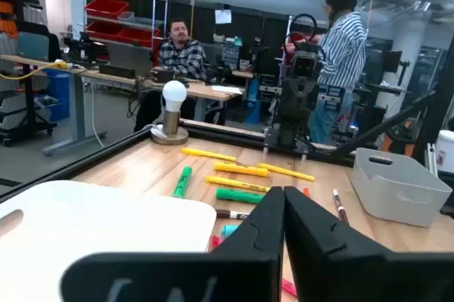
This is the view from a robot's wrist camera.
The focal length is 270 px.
[request] How far ahead, along the approach direction, is the green marker near (234, 195) from the gripper fingers? Report lengths in meters.
[reply] 0.336
[request] Tell me if the green marker near (234, 195) is further right than the fingers. Return a boolean.
[reply] False
